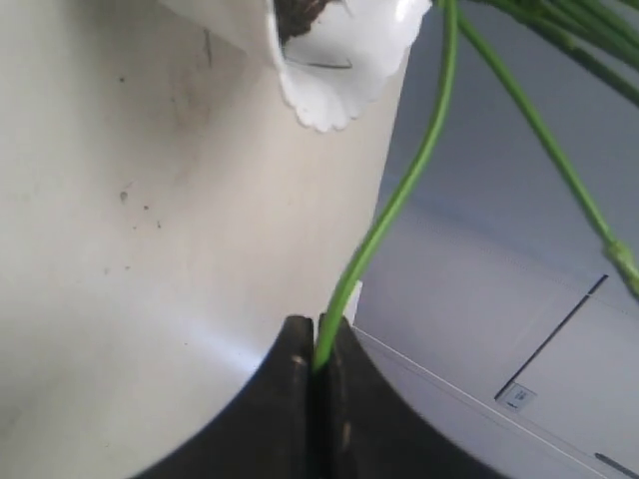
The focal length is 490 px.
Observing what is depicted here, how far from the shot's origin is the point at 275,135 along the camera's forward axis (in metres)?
0.32

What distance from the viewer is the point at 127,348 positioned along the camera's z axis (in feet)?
0.88

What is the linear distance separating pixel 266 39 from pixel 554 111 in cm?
80.1

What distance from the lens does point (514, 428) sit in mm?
1457

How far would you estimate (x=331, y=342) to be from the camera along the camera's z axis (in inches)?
3.93

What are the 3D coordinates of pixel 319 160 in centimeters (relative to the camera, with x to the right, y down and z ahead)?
(0.1, -4.9, 40.7)

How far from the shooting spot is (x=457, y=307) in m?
1.22

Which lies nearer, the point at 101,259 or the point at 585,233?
the point at 101,259

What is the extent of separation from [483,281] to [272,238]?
853 mm

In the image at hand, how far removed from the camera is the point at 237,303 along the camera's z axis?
0.38m

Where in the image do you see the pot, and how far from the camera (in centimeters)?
(329, 75), 16.1 centimeters

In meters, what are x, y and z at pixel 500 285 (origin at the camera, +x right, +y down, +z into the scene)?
(0.409, 0.149, 1.109)

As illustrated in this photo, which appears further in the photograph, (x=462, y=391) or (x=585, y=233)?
(x=462, y=391)

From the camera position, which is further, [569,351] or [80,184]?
[569,351]

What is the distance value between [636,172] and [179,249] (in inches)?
31.07

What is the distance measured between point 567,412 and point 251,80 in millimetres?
1360

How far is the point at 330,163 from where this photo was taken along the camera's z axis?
439mm

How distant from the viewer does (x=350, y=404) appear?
7.8cm
